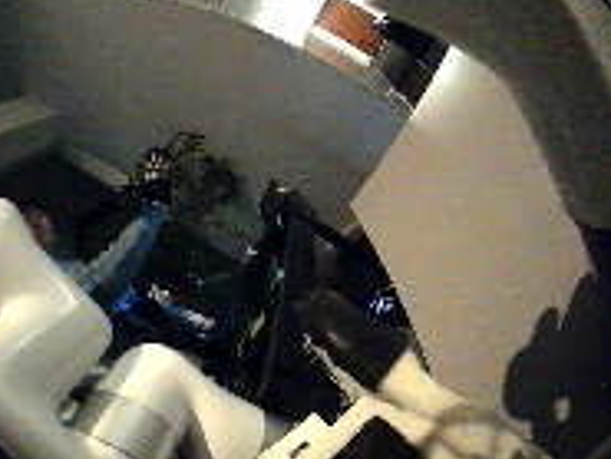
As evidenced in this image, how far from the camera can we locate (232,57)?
1.614 m

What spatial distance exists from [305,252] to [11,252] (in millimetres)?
673

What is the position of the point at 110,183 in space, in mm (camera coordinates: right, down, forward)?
(-2155, -581, 2248)

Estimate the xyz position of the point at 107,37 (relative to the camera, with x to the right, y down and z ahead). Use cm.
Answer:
(-162.0, -185.0, 145.4)

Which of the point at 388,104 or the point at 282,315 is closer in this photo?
the point at 282,315

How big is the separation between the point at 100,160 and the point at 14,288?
9.689ft

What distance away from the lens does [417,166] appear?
54.8 centimetres

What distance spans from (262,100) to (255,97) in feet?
0.184

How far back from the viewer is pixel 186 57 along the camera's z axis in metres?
1.605

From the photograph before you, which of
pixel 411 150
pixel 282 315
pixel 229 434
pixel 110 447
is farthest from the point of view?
pixel 411 150

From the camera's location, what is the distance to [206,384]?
0.212 metres

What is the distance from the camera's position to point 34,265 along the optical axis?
0.138m

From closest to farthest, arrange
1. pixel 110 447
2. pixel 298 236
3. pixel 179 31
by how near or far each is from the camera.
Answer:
pixel 110 447, pixel 298 236, pixel 179 31

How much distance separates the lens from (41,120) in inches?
65.27

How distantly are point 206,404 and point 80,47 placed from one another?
10.286ft

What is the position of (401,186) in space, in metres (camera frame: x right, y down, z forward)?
(0.219, -0.096, 0.573)

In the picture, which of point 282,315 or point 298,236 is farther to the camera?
point 298,236

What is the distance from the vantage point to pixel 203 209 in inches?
87.28

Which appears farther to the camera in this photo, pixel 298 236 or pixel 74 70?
pixel 74 70

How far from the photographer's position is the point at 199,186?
83.04 inches

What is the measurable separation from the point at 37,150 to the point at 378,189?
140.89 inches

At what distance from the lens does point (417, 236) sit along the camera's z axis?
0.423 m

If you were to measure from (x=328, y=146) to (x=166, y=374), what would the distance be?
6.390ft
